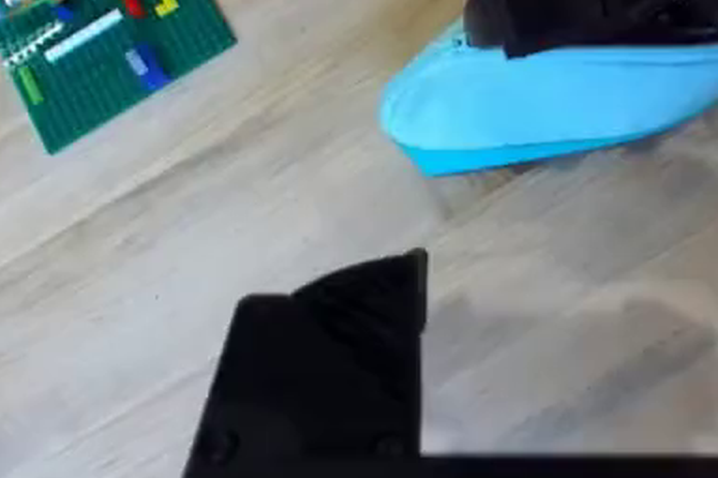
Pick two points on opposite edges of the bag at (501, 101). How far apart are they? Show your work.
Actual size: about 19.2 cm
Edges: (382, 96), (702, 111)
Size in pixels = sqrt((702 - 382)^2 + (111 - 96)^2) = 320 px
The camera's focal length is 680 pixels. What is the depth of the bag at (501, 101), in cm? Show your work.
Distance from the camera = focal length * actual size / size in pixels = 680 * 19.2 / 320 = 40.8 cm
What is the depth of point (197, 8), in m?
0.509
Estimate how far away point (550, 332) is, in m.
0.438
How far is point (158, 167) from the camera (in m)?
0.491
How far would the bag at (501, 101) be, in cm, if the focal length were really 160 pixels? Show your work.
Distance from the camera = focal length * actual size / size in pixels = 160 * 19.2 / 320 = 9.6 cm
